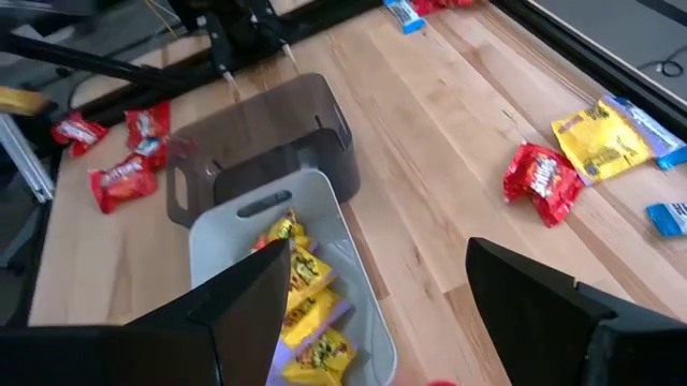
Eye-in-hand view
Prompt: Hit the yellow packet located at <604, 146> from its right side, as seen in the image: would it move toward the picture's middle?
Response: yes

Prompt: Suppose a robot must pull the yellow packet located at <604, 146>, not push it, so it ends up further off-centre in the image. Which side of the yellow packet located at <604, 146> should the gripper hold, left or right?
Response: right

